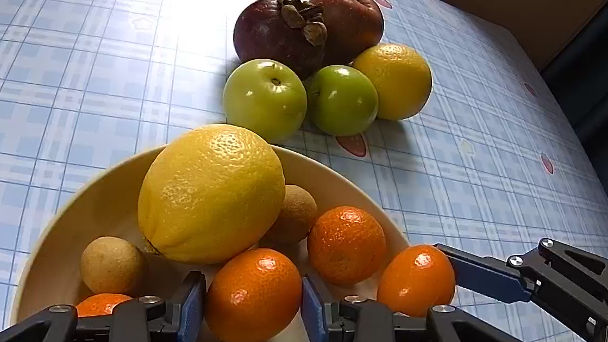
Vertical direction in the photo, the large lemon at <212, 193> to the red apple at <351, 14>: up.
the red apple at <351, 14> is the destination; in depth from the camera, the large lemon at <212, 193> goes farther
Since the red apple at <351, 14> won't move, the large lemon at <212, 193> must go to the right in the image to meet it.
